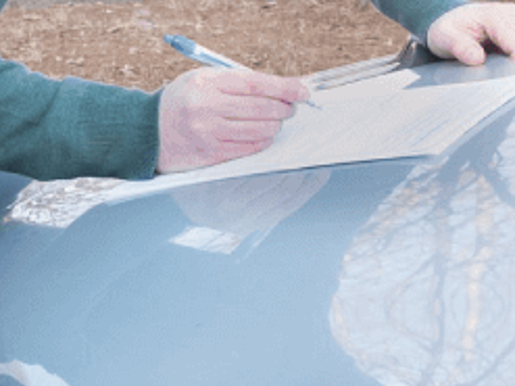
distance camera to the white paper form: 1.4 meters.
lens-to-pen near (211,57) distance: 1.4 meters.
